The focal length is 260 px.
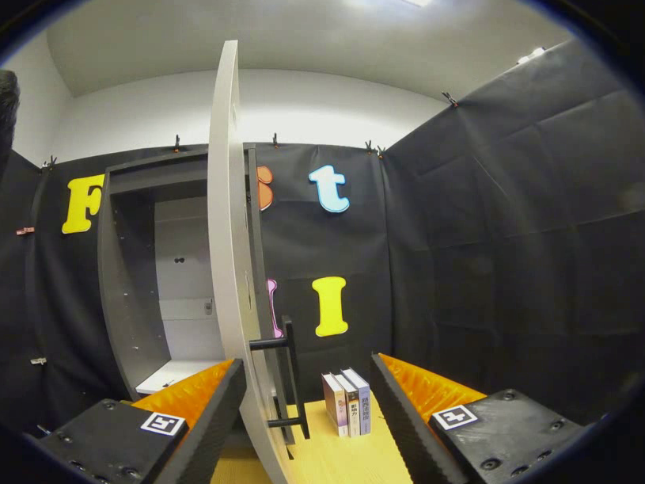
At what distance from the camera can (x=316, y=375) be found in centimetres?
104.5

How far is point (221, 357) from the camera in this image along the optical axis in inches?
27.06

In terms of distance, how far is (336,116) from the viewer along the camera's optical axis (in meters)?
1.584

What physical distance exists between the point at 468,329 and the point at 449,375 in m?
0.249

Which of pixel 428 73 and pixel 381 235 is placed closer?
pixel 381 235

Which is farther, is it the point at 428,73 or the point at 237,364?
the point at 428,73

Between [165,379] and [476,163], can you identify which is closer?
[165,379]

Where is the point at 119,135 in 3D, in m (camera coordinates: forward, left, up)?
(1.001, 1.167, 0.726)

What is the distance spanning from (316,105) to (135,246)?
156.7 centimetres

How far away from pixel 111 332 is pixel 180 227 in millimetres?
437

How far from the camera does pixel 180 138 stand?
3.600 ft

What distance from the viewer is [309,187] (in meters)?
1.206

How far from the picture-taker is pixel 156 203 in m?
0.692

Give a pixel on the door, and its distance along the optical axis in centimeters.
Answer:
(225, 231), 14.3 centimeters

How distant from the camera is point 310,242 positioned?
45.26 inches

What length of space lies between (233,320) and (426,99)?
2917 millimetres

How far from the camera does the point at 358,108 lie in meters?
1.710

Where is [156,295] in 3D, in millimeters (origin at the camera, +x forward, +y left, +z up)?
(642, 506, -185)
